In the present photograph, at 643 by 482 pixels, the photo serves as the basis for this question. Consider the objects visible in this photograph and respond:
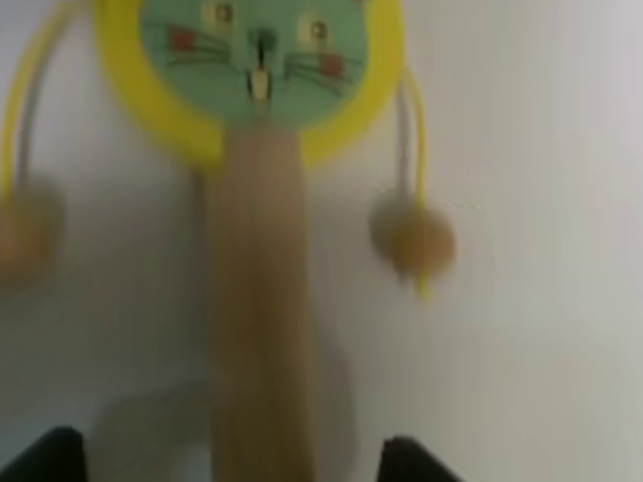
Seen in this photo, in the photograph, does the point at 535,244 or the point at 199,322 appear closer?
the point at 199,322

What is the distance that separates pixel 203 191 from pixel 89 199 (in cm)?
1.9

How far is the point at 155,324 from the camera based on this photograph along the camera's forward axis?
103mm

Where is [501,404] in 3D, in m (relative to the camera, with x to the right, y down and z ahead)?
(0.032, 0.030, 0.126)

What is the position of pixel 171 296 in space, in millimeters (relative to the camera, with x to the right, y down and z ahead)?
(-24, 9, 104)

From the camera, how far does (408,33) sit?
12.5 centimetres

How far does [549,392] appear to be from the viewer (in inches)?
5.11

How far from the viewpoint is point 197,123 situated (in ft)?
0.330

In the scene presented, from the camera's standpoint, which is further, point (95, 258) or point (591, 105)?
point (591, 105)

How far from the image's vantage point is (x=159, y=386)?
10.2 cm

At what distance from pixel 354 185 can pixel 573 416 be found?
6.1cm

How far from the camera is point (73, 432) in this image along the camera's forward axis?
0.093 metres

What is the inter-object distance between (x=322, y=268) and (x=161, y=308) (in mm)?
29

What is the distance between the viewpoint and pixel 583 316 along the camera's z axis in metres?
0.134

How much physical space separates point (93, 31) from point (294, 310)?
0.055m

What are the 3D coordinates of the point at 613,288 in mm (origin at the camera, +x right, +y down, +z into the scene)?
(56, 9, 137)

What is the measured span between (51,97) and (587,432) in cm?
11.5

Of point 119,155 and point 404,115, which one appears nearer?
point 119,155

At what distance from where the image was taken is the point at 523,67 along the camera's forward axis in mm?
133

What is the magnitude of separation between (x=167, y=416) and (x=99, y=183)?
39mm

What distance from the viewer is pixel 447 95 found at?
127 millimetres
